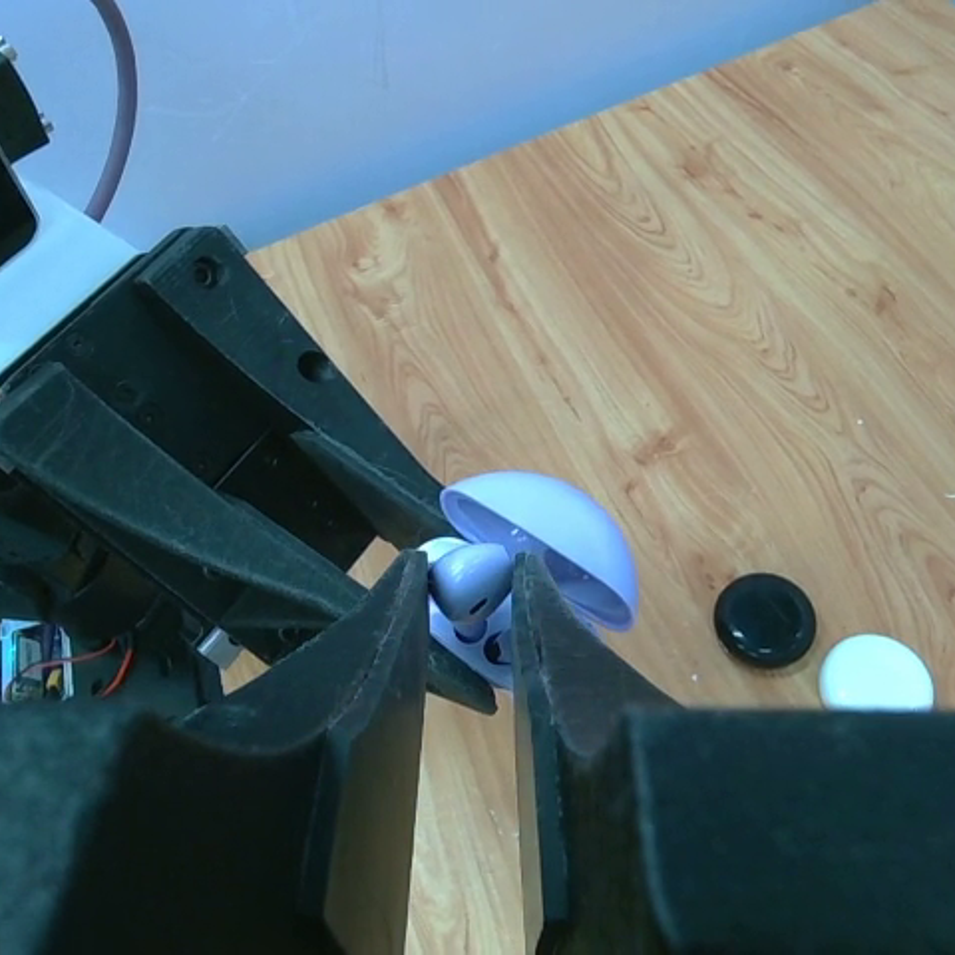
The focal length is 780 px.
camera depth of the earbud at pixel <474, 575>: 14 cm
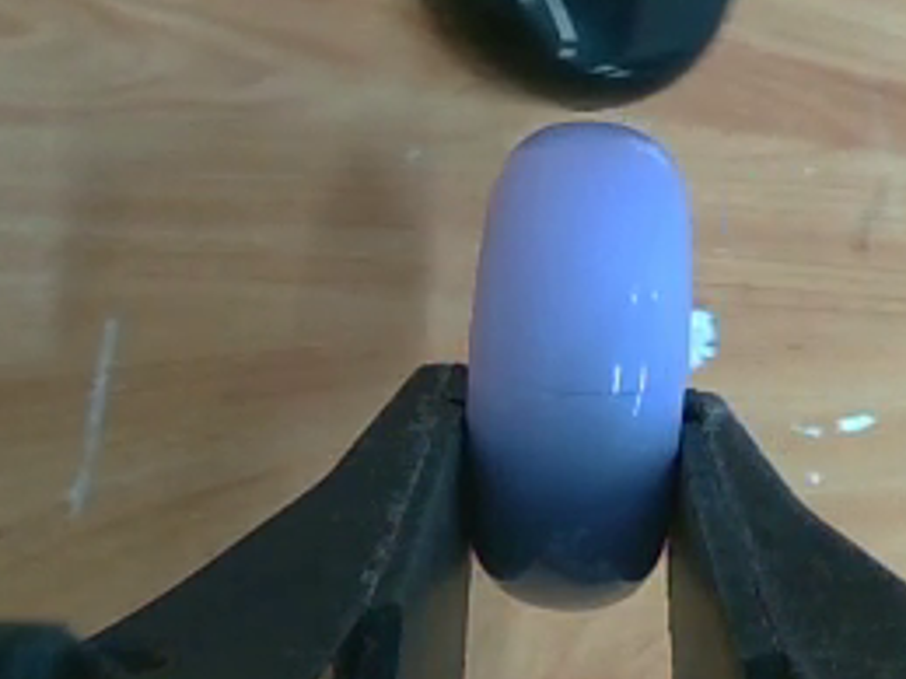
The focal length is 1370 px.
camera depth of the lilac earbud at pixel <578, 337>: 12 cm
